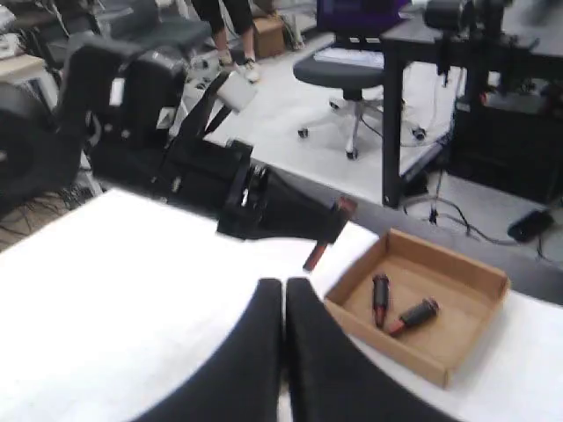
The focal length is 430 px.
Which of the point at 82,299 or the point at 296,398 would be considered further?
the point at 82,299

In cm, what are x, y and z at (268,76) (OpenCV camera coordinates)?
(-9.3, -82.8, 313.1)

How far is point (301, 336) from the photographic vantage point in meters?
0.09

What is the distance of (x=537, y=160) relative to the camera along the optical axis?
1.63 meters

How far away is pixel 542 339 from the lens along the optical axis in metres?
0.47

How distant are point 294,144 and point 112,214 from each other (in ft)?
5.23

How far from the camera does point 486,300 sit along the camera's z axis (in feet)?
1.71

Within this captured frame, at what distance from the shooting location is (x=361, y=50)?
2116mm

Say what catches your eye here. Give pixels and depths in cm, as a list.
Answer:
- box (421,352): 47.8 cm
- office chair (352,74): 190.5 cm

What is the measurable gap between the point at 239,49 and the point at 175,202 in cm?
343.6

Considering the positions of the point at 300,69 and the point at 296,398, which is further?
the point at 300,69

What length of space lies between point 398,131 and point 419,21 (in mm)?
368

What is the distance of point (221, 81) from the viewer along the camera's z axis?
1.020ft

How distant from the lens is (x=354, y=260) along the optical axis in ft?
1.98

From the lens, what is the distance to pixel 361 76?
1.88 m

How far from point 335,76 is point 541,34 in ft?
2.95

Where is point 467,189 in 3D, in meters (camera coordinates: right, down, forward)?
(0.779, -0.008, 1.823)

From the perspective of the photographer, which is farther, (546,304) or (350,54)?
(350,54)
